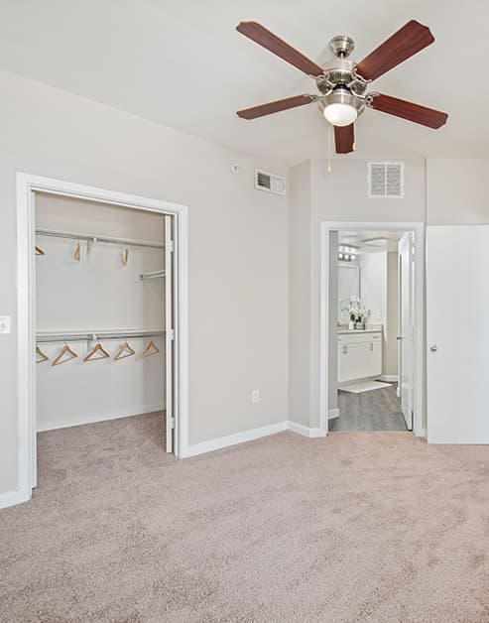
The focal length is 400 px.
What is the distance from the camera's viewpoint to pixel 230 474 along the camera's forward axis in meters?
3.06

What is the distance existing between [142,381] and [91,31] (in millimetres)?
3632

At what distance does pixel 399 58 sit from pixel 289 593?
2.39 meters

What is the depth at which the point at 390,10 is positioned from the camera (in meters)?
1.89

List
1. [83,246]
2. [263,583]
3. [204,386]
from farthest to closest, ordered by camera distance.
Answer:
[83,246] → [204,386] → [263,583]

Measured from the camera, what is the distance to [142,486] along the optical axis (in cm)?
286

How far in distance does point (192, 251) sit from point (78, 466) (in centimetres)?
197

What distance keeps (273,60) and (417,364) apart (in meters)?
3.01

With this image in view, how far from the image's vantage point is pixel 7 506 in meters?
2.54

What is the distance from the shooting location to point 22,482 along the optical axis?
8.57 ft

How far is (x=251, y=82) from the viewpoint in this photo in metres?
2.55

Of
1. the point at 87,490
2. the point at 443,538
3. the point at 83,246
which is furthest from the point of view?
the point at 83,246

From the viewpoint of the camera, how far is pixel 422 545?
2146 millimetres

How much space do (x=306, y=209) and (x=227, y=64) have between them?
181cm

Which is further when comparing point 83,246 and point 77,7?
point 83,246

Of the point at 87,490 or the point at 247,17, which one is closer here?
the point at 247,17

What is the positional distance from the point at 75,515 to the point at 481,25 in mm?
3501

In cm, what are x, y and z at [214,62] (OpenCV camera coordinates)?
(-17, -144, 234)

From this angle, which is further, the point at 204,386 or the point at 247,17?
the point at 204,386

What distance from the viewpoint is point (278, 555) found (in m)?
2.07

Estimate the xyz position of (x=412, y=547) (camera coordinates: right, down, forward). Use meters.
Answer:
(0.88, 1.24, 2.13)

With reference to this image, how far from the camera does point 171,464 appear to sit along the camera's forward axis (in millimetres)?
3244

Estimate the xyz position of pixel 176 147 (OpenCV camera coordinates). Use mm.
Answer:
(-559, -1340, 3301)
